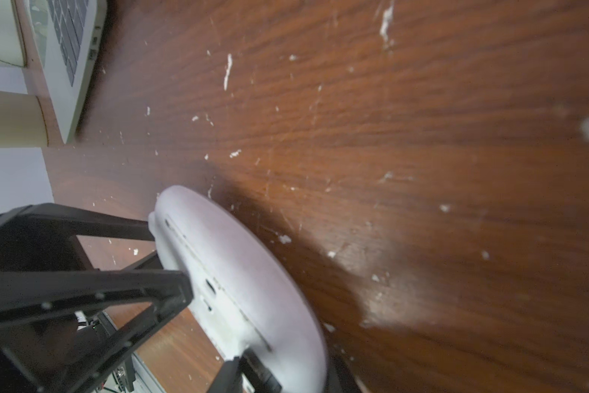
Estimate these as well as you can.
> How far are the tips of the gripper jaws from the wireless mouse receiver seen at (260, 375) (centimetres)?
0.8 centimetres from the fingertips.
